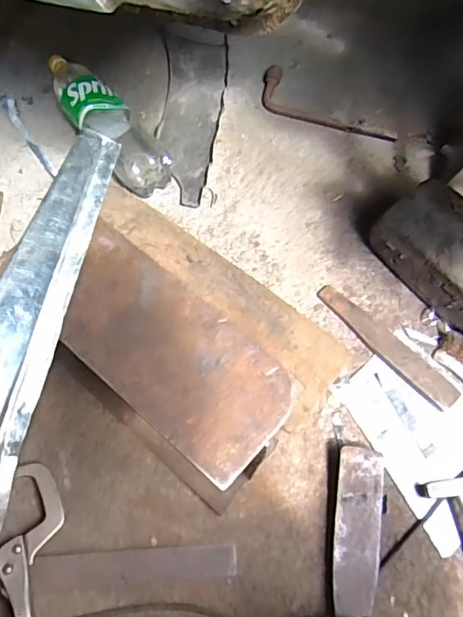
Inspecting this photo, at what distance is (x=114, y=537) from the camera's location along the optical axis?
62.9 centimetres

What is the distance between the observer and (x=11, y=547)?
58.8 cm

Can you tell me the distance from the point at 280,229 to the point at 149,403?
48.5 cm

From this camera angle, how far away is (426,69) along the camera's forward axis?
39.98 inches

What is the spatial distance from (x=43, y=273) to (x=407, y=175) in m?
0.701

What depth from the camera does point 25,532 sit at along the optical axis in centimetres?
61.2

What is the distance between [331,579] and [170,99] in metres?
0.848

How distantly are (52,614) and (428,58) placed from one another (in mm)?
1169

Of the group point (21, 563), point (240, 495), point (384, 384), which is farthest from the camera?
point (384, 384)

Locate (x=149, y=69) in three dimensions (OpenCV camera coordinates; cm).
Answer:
(-16.5, -48.1, 99.8)

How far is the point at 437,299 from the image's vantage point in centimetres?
76.4

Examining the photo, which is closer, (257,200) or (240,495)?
(240,495)

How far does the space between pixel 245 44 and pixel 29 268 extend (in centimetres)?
82.4

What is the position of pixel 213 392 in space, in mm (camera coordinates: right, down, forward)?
(-17, 77, 456)

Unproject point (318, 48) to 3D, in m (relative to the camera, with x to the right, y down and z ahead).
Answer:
(0.185, -0.552, 1.053)

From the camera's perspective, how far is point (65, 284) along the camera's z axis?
488 mm

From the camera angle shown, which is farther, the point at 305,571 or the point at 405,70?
the point at 405,70

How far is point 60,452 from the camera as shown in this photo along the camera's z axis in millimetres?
670

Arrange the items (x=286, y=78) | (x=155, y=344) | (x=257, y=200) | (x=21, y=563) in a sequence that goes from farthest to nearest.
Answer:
(x=286, y=78)
(x=257, y=200)
(x=21, y=563)
(x=155, y=344)

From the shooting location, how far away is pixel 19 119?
36.37 inches

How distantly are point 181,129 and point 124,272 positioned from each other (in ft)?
1.679

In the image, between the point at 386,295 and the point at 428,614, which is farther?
the point at 386,295

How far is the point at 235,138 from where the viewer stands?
929mm
